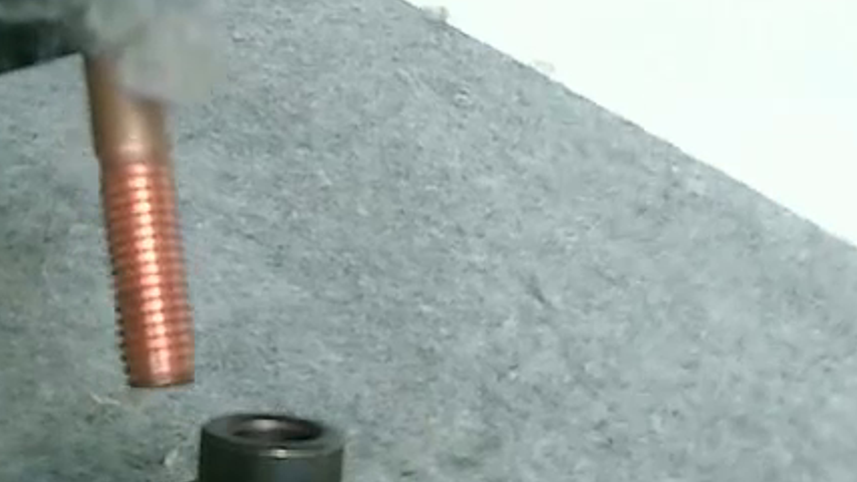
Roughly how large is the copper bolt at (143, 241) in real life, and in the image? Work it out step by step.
Real span ≈ 3.7 cm
Edges: (124, 90), (163, 387)
Span in the image = √((163 − 124)² + (387 − 90)²) = 300 px
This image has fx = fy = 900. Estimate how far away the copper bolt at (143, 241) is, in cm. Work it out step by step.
Distance = focal length × real span / span in the image = 900 × 3.7 / 300 = 11.1 cm
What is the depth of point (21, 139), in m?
0.316
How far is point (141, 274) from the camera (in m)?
0.113
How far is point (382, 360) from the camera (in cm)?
28.2
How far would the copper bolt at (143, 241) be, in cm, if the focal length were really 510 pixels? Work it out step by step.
Distance = focal length × real span / span in the image = 510 × 3.7 / 300 = 6.3 cm
